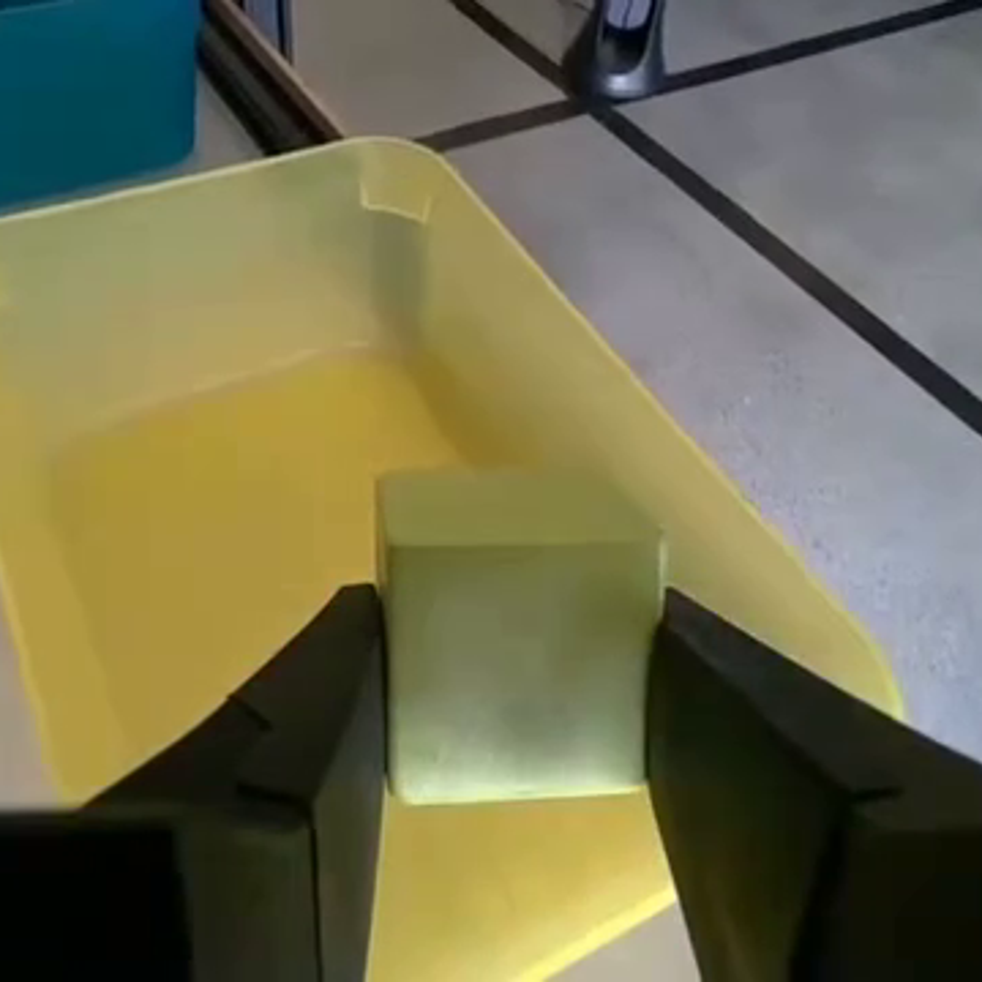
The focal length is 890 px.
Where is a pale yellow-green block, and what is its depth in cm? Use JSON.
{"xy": [525, 557], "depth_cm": 9.1}
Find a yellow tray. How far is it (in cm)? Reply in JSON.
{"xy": [244, 336], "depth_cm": 25.0}
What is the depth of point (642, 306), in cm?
158.9
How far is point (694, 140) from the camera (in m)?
1.985
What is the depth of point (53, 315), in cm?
21.7
